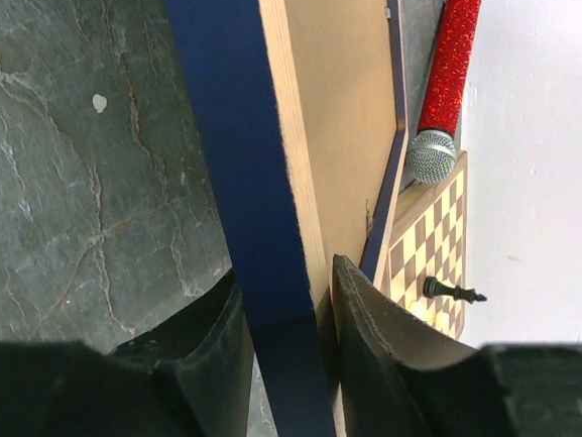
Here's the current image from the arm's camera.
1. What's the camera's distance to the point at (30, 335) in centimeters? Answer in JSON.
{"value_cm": 17.0}
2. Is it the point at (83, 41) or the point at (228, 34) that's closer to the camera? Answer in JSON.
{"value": "point at (228, 34)"}
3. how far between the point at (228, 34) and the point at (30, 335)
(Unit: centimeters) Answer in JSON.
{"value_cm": 14.9}
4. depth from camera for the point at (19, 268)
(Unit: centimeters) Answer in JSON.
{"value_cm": 16.4}
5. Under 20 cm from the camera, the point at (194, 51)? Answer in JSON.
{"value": true}
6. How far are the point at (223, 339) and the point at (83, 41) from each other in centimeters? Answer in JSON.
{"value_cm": 14.7}
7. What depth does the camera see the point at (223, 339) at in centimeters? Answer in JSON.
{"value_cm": 8.1}
